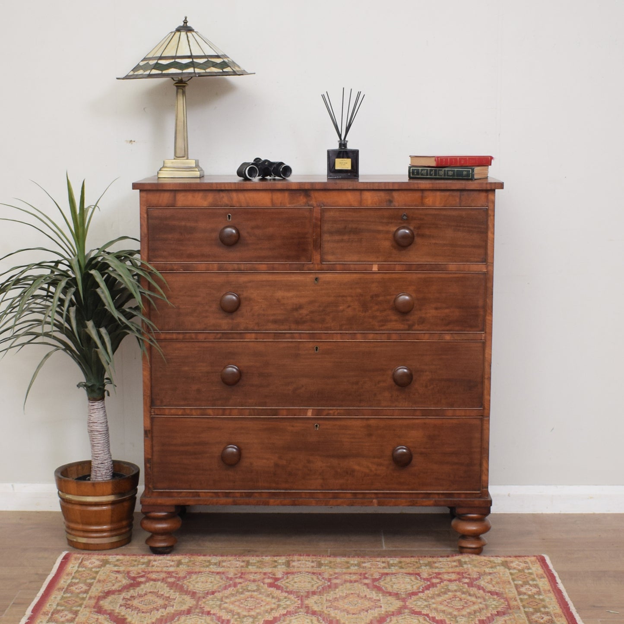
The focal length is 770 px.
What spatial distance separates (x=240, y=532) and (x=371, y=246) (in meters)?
1.08

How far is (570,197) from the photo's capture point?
8.67ft

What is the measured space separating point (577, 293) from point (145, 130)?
161 centimetres

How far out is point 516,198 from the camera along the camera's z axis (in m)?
2.65

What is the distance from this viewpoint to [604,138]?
262 cm

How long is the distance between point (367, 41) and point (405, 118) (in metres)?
0.29

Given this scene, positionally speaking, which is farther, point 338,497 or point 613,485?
point 613,485

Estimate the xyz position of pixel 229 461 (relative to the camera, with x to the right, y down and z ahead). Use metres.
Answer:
(-0.25, 0.45, 2.31)

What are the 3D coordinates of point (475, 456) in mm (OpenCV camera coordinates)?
(495, 438, 2322)

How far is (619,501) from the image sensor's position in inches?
108

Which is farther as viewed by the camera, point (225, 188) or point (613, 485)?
point (613, 485)

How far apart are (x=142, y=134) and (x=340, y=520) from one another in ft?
4.96

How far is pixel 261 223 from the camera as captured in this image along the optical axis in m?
2.25

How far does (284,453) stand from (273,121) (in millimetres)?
1123

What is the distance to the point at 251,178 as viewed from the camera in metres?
2.35

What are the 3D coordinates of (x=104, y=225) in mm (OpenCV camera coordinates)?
(-725, -302, 2682)

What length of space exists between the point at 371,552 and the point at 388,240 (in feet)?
3.26

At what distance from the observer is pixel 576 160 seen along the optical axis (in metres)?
2.63

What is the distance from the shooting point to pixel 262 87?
2.62m

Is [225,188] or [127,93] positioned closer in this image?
[225,188]

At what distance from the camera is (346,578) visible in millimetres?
2236
